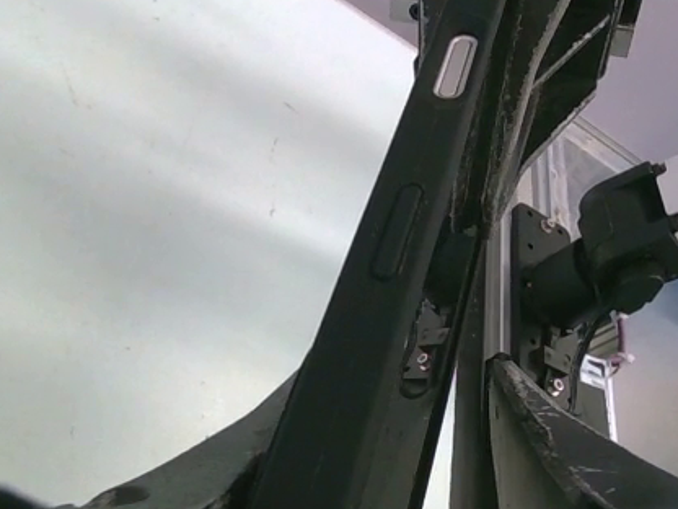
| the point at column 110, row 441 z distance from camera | 12.8 in |
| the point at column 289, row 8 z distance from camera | 22.9 in |
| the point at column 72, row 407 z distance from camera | 12.8 in |
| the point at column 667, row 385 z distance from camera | 23.4 in |
